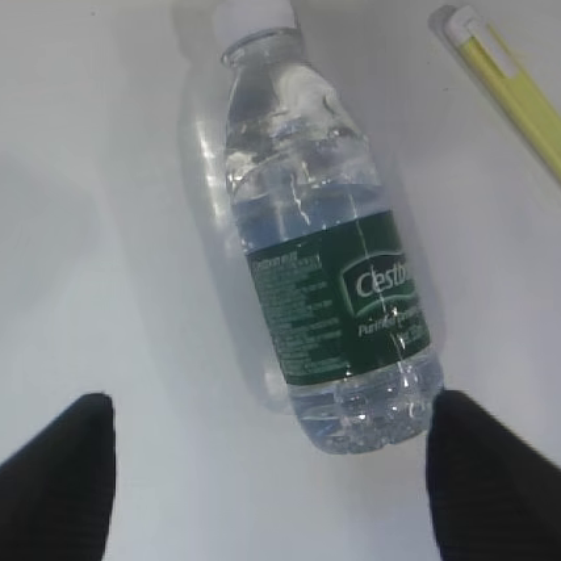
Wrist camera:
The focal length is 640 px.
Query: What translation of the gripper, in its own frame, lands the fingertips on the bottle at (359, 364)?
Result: right by 3.3 cm, down by 4.2 cm and forward by 10.0 cm
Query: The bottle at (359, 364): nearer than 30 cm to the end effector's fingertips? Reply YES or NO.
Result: YES
